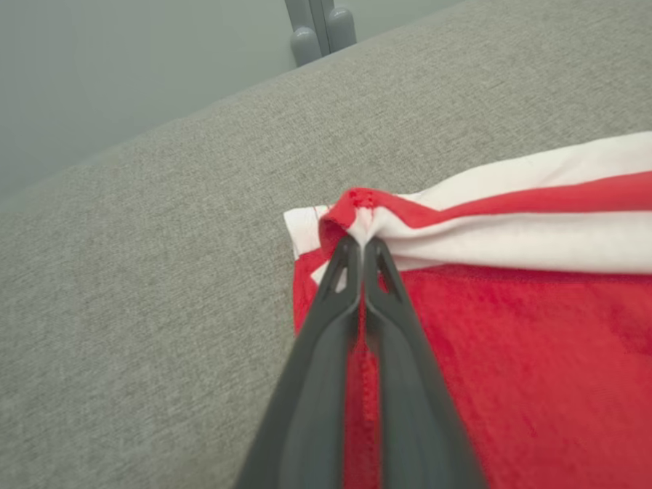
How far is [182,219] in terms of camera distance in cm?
12.9

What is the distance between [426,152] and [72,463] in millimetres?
141

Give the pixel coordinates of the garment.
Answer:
(613,357)

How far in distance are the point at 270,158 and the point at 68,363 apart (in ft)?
0.300

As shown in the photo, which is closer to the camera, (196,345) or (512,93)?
(196,345)

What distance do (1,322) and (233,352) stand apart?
80 millimetres

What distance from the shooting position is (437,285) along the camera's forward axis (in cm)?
10.6

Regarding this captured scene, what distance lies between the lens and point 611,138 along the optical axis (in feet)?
0.388

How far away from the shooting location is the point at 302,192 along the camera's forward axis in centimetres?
12.6

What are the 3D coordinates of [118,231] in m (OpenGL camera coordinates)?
(-0.074, 0.005, -0.131)

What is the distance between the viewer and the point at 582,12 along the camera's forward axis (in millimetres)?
152

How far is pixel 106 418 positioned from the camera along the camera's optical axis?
100 mm

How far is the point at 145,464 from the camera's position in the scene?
3.69 inches

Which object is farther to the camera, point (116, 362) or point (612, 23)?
point (612, 23)

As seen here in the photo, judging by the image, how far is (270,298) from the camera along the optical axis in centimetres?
11.0

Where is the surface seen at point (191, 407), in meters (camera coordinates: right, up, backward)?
(-0.036, -0.044, -0.099)

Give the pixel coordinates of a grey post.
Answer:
(318, 15)

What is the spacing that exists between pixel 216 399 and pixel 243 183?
0.237 feet
